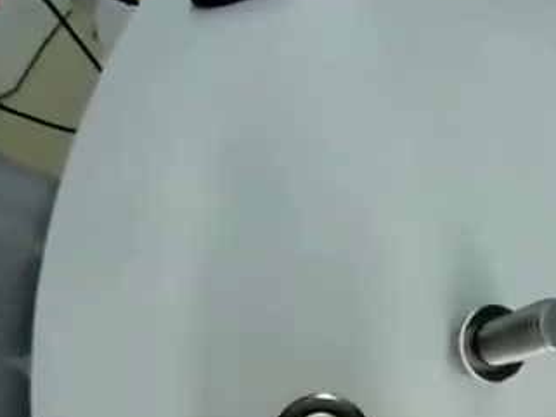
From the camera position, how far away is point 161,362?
0.16 m

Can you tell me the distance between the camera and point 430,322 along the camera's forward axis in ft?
0.50

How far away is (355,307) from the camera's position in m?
0.16

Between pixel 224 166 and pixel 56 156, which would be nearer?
pixel 224 166

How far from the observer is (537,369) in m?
0.13

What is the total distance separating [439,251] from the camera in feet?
0.55

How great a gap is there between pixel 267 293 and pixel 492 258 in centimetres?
11.4

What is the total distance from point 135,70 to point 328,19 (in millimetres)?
153

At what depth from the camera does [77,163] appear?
229 millimetres

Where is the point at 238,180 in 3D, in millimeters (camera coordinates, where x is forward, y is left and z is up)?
(200, 22, 15)

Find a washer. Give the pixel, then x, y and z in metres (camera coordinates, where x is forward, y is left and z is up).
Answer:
(319,407), at (0.118, -0.014, -0.071)

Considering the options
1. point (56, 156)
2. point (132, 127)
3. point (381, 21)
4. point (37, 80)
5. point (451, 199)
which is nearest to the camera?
point (451, 199)

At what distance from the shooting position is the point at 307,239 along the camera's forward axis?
7.02 inches

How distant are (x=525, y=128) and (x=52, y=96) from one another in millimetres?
1632

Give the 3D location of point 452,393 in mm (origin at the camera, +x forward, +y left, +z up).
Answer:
(135, -78, -80)

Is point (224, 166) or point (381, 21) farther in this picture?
point (381, 21)

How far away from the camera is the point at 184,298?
173mm

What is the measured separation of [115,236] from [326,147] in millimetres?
128
